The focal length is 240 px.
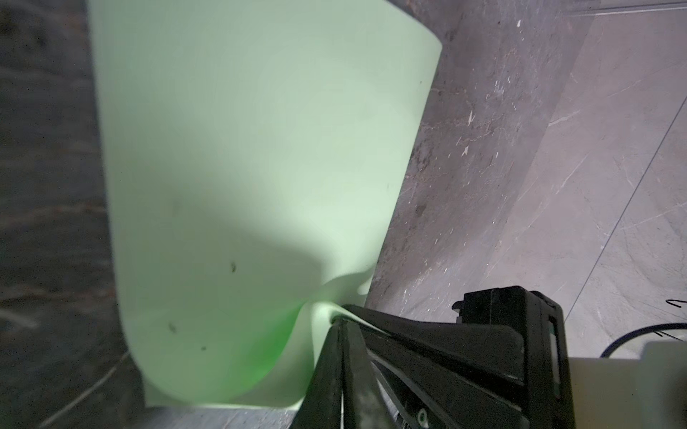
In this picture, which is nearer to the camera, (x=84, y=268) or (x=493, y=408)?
(x=84, y=268)

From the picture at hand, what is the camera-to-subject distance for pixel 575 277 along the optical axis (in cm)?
54.7

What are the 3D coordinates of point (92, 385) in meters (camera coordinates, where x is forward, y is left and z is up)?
(0.053, 0.055, -0.038)

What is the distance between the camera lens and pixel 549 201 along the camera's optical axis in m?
0.574

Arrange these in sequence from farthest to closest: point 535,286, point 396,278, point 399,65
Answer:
1. point 535,286
2. point 396,278
3. point 399,65

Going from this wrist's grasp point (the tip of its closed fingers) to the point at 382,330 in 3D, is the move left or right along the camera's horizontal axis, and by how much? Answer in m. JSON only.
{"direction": "right", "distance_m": 0.018}

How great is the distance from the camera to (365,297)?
13.6 centimetres

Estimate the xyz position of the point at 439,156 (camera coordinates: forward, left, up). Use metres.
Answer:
(0.148, -0.060, 0.027)

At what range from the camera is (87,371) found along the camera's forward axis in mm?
51

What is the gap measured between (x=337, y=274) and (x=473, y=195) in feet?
0.654

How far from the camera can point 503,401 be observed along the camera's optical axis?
90 millimetres

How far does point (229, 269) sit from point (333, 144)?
4.7cm

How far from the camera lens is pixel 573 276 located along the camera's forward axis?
1.802 feet

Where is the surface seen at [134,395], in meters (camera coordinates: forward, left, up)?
(0.060, 0.052, -0.045)

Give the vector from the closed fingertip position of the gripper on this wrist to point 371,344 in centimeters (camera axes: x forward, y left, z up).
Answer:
(0.8, -1.3, -0.6)

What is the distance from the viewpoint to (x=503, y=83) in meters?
0.193

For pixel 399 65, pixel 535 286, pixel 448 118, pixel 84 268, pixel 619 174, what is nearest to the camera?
pixel 84 268

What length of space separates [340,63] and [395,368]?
0.354ft

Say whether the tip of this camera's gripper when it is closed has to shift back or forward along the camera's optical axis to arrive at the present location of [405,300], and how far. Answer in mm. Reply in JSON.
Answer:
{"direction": "forward", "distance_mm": 105}

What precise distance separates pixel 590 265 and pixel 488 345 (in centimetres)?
65.4

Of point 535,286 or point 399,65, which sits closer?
point 399,65

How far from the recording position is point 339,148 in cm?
8.0

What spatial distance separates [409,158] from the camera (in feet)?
0.396

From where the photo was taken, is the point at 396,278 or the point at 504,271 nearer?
the point at 396,278

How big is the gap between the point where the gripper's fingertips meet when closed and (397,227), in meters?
0.067

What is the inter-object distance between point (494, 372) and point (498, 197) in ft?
1.073

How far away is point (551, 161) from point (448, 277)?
1.613 feet
